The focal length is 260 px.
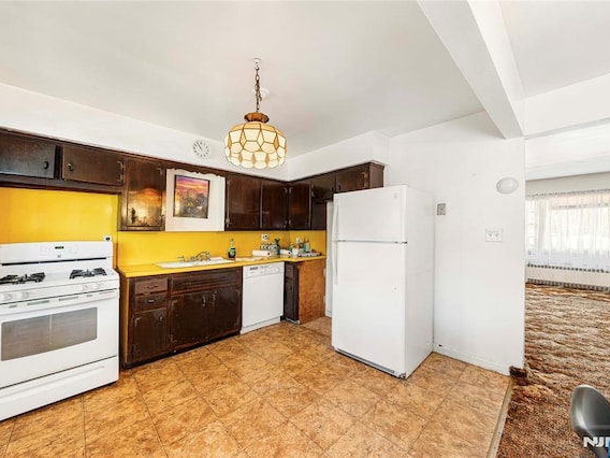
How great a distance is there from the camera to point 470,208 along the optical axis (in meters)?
2.82

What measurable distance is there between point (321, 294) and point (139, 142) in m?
3.21

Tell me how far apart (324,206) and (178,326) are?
2522 millimetres

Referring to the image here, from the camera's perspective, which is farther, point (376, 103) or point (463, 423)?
point (376, 103)

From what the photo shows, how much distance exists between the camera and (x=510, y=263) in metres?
2.56

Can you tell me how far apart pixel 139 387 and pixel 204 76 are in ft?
8.94

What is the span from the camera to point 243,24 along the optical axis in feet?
5.10

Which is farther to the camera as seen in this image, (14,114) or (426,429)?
(14,114)

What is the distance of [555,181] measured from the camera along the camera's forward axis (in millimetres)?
6558

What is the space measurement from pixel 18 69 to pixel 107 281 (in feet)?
5.91

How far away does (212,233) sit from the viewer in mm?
3883

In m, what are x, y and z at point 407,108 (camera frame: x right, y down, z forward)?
(1.04, -1.23, 2.64)

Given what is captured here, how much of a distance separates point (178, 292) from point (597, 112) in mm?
4150

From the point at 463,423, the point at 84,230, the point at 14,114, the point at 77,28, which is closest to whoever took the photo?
the point at 77,28

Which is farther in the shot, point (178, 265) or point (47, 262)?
point (178, 265)

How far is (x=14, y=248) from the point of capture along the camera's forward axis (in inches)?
92.7

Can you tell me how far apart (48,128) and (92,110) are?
1.38ft

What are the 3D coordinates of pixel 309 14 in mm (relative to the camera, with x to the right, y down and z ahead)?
(27, -1224, 1486)

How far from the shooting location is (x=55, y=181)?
2490mm

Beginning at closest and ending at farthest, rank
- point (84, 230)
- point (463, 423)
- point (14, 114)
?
point (463, 423)
point (14, 114)
point (84, 230)

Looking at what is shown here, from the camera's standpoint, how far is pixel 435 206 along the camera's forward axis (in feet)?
10.0

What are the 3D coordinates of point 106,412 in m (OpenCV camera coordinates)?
(-1.52, 1.41, 2.00)

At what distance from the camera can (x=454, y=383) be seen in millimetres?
2421
